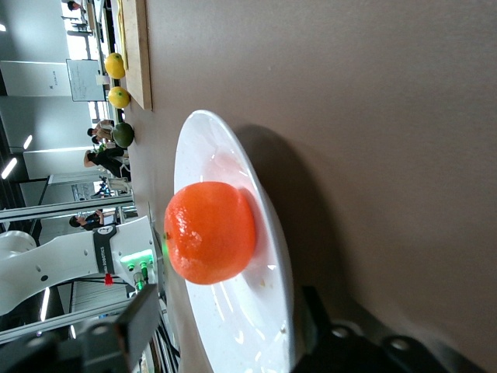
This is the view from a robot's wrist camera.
[request] what is distance of the white plate at (242, 312) to the camera
a: 25 cm b: 17 cm c: 8 cm d: 12 cm
[reply] a
[request] For this image, determine the depth of the orange at (210, 227).
a: 12 cm b: 30 cm c: 19 cm d: 48 cm
[reply] c
[request] For a two-finger grasp, how wide is the orange at (210, 227)?
a: 13 cm b: 3 cm c: 6 cm d: 26 cm
[reply] c
